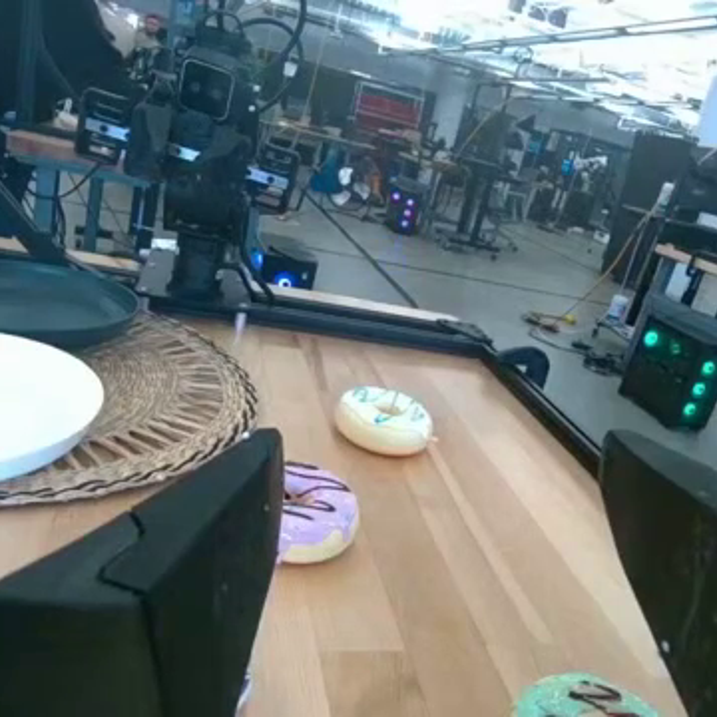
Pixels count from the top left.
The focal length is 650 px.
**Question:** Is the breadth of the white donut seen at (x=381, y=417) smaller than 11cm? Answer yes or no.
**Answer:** Yes.

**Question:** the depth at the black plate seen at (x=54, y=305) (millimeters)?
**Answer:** 630mm.

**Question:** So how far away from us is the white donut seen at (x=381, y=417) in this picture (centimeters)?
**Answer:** 53.8cm.

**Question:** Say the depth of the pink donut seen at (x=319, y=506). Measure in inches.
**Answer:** 15.3in.

